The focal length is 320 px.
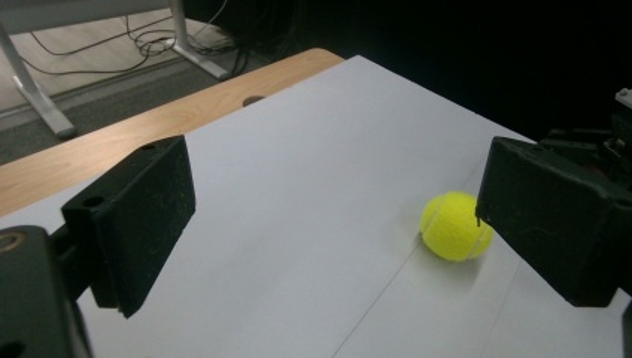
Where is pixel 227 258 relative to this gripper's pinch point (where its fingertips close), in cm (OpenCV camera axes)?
(-8.5, 7.7, 18.5)

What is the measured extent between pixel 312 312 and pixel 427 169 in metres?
0.251

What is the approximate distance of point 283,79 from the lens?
0.581m

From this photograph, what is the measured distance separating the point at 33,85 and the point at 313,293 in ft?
5.794

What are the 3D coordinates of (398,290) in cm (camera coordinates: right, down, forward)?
(7.7, 10.3, 29.9)

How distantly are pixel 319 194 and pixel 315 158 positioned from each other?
59 millimetres

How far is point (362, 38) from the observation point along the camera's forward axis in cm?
136.9

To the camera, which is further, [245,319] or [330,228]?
[330,228]

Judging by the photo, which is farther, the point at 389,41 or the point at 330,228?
the point at 389,41

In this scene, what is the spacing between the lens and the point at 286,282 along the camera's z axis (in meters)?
0.286

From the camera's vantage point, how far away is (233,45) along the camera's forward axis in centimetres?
210.9

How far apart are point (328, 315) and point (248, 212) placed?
0.423 ft

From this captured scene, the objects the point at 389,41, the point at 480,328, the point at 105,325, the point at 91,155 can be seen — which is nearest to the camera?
the point at 105,325

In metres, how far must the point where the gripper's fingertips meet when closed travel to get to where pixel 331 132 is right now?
0.351

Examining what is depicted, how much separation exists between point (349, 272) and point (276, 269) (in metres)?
0.068

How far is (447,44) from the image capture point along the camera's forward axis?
3.517ft

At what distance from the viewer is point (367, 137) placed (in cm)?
45.8

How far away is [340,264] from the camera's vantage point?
12.11 inches

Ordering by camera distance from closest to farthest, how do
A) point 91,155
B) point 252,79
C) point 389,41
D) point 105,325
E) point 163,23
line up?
point 105,325, point 91,155, point 252,79, point 389,41, point 163,23

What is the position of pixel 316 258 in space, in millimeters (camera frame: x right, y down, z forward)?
(1, 76, 308)

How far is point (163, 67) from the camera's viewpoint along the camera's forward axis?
1.820 m

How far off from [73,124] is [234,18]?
1.010 metres

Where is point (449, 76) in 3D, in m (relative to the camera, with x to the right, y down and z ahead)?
(0.462, -0.355, 1.115)

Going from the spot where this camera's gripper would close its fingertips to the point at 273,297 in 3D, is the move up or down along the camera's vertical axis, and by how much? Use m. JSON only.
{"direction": "down", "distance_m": 0.105}

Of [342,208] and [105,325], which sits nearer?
[105,325]

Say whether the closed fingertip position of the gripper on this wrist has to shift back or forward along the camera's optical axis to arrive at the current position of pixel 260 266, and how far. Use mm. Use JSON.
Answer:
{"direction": "forward", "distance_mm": 185}

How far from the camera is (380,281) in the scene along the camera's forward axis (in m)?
0.303
